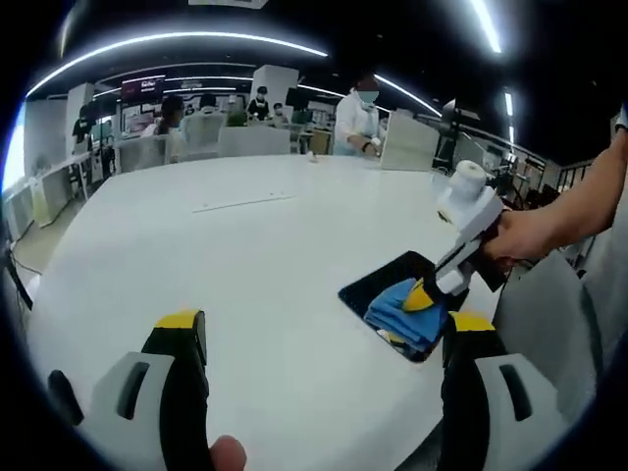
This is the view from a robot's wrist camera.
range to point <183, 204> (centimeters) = 51.5
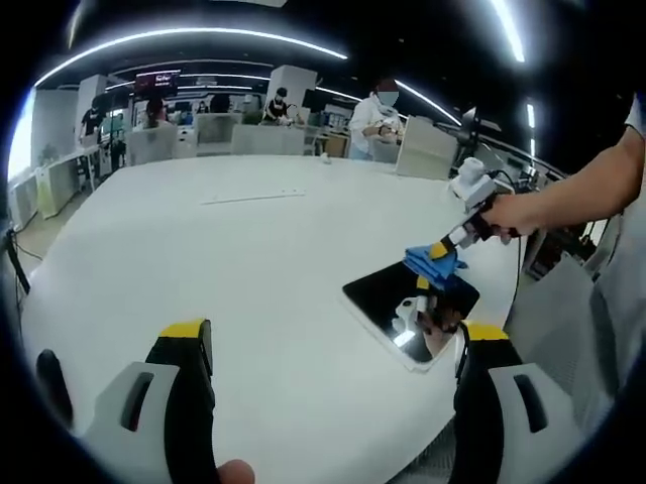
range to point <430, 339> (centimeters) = 24.9
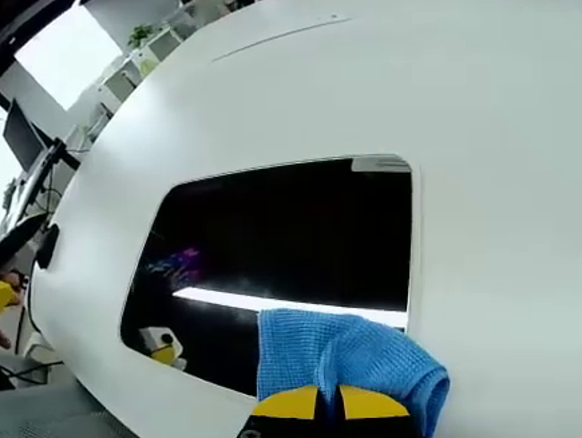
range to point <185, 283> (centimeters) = 19.6
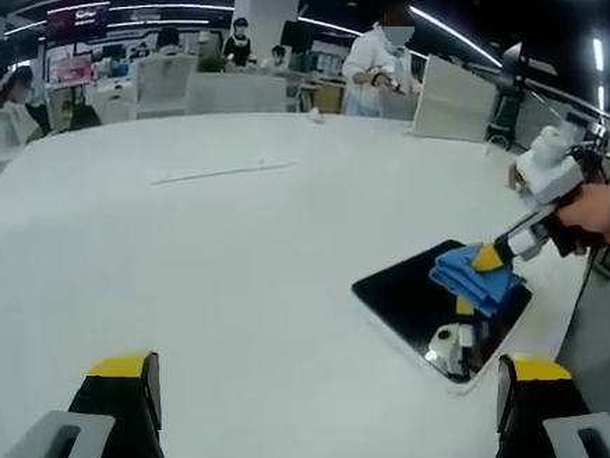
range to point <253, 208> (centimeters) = 47.2
